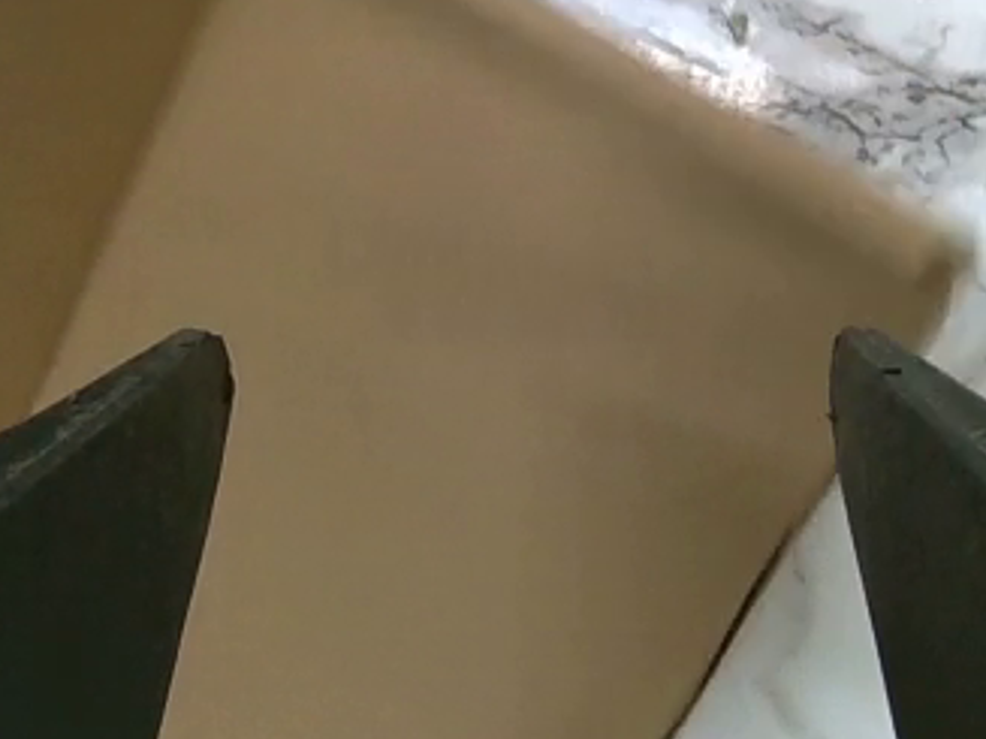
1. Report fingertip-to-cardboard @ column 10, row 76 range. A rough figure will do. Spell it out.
Sixteen centimetres.
